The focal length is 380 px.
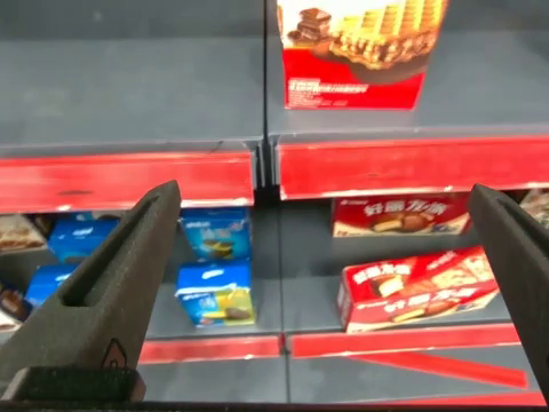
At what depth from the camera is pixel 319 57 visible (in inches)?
9.45

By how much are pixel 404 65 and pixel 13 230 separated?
2.190ft

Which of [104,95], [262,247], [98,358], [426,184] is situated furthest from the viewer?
[262,247]

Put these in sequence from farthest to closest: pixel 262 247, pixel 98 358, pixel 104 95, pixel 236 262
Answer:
1. pixel 262 247
2. pixel 236 262
3. pixel 104 95
4. pixel 98 358

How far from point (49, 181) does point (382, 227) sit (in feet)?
1.702

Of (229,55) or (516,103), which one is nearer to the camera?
(516,103)

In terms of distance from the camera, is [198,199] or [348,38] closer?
[348,38]

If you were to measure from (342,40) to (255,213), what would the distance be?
50.4cm

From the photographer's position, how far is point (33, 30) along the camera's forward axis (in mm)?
367

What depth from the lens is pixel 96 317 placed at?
0.076 meters

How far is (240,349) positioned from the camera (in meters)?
0.589

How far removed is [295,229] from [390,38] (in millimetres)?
486

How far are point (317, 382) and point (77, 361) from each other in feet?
2.289

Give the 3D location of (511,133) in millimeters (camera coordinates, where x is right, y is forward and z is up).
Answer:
(171, 257, 53)

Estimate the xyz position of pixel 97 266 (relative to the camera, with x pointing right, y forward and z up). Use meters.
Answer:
(-0.040, 0.089, -0.014)

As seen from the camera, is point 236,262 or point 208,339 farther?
point 208,339

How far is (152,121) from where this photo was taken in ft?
0.926

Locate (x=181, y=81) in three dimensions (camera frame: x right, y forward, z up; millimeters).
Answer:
(-75, 308, 101)

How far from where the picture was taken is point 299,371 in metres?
0.674

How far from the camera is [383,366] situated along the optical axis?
2.218 ft

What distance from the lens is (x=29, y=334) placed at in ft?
0.239

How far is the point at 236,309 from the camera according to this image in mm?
542

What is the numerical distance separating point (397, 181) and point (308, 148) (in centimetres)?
7.0
